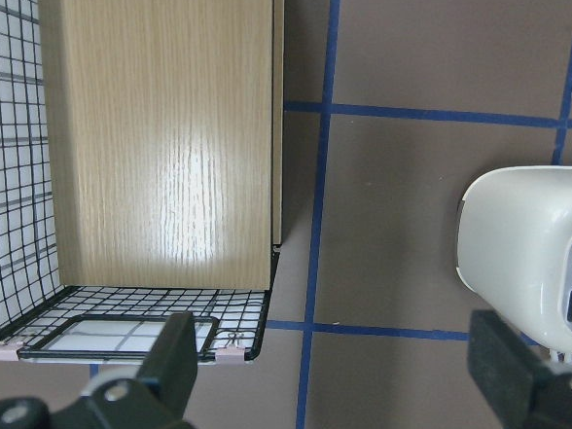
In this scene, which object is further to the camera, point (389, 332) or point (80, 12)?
point (389, 332)

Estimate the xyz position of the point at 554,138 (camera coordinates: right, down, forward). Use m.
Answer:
(0.278, -0.078, 0.458)

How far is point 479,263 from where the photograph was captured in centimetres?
41.5

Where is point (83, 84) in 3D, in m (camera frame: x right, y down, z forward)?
(-0.185, -0.119, 0.413)

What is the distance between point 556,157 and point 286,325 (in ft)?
1.097

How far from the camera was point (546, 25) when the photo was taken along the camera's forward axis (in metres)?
0.446

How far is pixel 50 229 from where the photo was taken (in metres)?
0.446

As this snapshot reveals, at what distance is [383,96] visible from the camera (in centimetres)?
45.9

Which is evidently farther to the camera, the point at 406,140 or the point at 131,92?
the point at 406,140

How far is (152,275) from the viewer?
44.3 centimetres

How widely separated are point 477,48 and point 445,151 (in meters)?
0.108

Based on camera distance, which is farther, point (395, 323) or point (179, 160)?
point (395, 323)

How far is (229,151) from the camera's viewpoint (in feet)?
1.433

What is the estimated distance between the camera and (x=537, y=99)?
45.4cm

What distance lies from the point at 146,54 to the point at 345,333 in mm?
343

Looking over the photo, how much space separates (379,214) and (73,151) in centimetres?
30.6

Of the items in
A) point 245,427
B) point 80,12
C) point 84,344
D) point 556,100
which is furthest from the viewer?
point 245,427

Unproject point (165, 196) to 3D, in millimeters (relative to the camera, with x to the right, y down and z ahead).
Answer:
(-114, -18, 429)

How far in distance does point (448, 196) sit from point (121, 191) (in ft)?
1.077

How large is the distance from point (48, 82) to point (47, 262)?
17.2cm

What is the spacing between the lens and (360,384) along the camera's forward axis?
0.495 m

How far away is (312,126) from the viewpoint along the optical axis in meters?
0.462

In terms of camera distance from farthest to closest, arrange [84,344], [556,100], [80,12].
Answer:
[556,100] > [80,12] > [84,344]
